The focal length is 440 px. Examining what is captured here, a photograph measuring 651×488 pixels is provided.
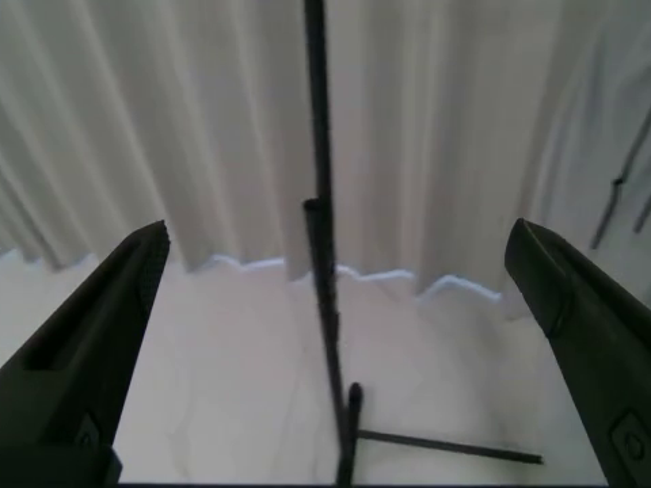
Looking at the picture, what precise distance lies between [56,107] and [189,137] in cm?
37.6

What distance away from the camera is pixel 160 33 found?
1.02 meters

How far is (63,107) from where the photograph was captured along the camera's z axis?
1.16 meters

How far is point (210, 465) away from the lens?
1035mm

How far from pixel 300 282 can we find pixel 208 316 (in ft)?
1.07

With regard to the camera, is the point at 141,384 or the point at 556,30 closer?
the point at 556,30

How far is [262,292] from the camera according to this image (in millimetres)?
1470

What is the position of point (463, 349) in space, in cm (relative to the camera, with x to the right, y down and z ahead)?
(38.8, 29.8, 125.7)

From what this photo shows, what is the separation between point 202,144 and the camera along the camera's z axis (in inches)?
48.30

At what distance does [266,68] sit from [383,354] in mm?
828

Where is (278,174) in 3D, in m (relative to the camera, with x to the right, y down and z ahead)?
(-0.133, -0.197, 1.237)

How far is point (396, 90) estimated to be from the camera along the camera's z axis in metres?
1.05

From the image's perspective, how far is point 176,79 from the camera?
1103 mm

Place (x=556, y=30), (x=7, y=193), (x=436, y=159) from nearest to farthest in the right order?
(x=556, y=30), (x=436, y=159), (x=7, y=193)

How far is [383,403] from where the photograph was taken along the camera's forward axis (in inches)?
44.94

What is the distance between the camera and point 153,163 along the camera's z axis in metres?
1.26

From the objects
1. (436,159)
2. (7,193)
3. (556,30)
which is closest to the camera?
(556,30)

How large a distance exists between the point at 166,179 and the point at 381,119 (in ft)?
2.18

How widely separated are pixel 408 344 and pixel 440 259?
0.922 ft

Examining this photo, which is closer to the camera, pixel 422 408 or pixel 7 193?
pixel 422 408

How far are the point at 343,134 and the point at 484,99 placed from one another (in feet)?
1.13

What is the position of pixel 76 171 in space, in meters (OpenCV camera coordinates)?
(-0.775, -0.226, 1.317)

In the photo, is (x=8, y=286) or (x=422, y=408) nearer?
(x=422, y=408)
